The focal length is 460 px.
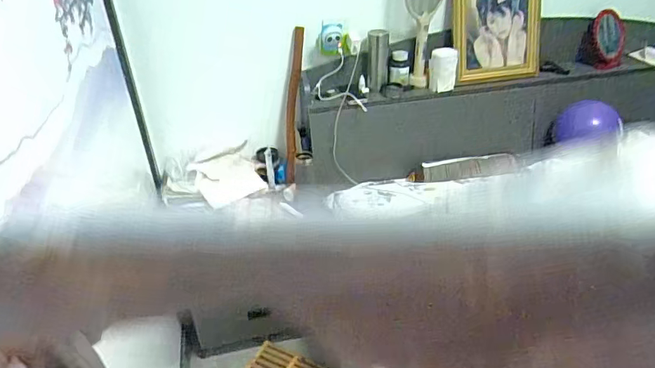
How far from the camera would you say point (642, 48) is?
1.89 metres

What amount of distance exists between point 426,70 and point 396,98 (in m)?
0.18

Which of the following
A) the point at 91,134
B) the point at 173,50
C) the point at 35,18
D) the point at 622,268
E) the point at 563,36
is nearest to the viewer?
the point at 622,268

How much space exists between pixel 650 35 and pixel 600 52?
40.9 centimetres

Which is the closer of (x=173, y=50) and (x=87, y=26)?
(x=87, y=26)

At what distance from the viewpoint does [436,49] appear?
5.230 feet

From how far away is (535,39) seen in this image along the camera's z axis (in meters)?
1.72

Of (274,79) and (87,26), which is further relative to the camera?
(274,79)

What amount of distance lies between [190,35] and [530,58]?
1.23 metres

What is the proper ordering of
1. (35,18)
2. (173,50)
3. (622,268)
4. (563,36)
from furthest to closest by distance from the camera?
(563,36) > (173,50) > (35,18) > (622,268)

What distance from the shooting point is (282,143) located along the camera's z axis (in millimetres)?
1666

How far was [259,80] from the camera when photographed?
1647 millimetres

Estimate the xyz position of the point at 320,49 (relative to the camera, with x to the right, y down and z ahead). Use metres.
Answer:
(-0.022, -0.449, 1.543)

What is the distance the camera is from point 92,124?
1000mm

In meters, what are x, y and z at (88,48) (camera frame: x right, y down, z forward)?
(-0.531, -0.301, 1.031)

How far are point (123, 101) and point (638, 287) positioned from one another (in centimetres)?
140.3

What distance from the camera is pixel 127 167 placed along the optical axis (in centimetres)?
133.3

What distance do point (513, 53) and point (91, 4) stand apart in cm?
138.9

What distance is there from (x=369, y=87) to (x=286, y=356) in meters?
0.99

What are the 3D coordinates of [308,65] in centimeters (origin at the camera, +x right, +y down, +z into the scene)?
(-6.5, -39.8, 156.0)

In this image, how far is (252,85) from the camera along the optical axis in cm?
165.6

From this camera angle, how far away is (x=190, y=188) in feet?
5.08

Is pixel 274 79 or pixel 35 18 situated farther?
pixel 274 79
